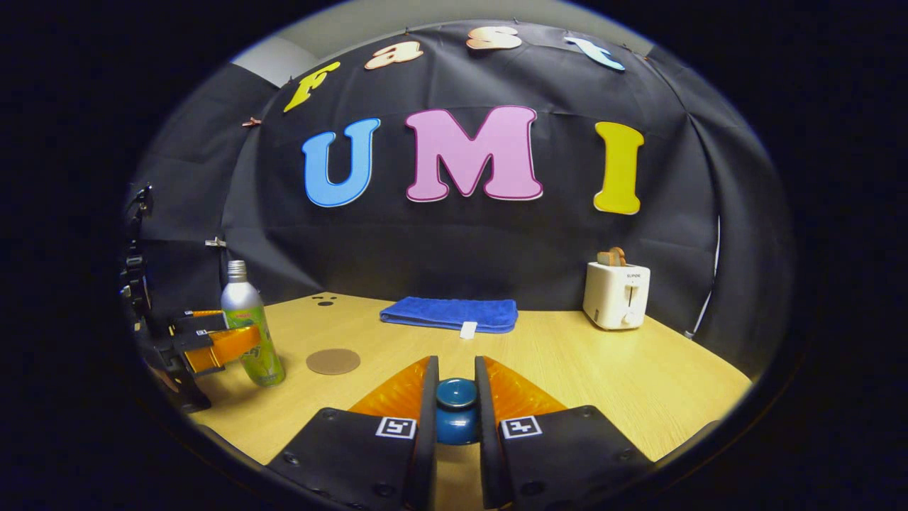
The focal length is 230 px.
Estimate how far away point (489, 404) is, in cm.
7.7
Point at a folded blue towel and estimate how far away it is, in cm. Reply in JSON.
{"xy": [448, 314], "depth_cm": 59.6}
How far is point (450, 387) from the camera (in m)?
0.102
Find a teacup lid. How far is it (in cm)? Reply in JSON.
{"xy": [455, 410], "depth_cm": 8.9}
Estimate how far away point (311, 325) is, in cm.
49.4
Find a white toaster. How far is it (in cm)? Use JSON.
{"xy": [616, 294], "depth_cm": 42.1}
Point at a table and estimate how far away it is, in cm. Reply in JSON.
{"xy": [567, 361], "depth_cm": 33.8}
